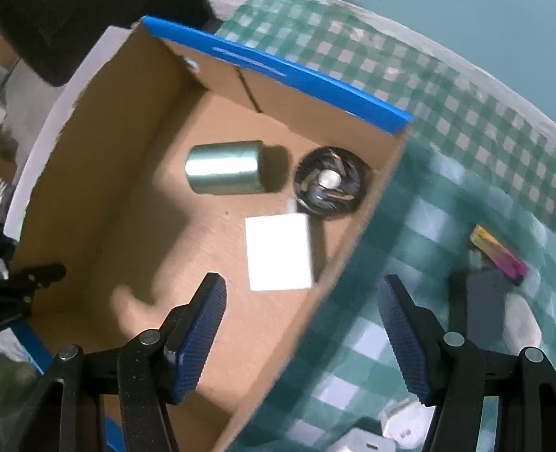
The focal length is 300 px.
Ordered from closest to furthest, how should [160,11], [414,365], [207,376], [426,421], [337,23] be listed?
[414,365] → [426,421] → [207,376] → [337,23] → [160,11]

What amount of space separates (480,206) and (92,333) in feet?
1.374

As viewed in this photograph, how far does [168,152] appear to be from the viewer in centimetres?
28.1

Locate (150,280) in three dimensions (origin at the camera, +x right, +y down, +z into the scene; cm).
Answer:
(-12.7, 5.5, 27.1)

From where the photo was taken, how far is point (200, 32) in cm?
16.6

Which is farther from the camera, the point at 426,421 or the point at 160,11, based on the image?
the point at 160,11

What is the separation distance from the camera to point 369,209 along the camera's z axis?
150 millimetres

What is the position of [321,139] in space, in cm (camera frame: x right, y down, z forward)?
(3.6, -7.3, 24.0)

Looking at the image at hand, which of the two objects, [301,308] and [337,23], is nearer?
[301,308]

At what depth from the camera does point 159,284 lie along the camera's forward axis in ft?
0.885

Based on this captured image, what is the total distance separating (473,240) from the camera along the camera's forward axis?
0.221m

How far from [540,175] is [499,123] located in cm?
17.1

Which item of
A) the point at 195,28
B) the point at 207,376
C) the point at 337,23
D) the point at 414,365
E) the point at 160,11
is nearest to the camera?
the point at 414,365

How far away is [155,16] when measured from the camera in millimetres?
696

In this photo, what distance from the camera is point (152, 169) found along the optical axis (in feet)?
0.924

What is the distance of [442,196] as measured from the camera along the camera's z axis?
9.33 inches

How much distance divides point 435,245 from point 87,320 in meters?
0.372

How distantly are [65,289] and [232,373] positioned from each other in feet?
0.651

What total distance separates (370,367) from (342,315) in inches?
2.29

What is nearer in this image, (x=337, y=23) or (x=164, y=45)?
(x=164, y=45)

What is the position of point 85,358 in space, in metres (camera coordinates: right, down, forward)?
(-0.060, 0.042, 0.070)

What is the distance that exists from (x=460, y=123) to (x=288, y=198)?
1.737ft

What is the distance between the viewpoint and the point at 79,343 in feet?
0.770
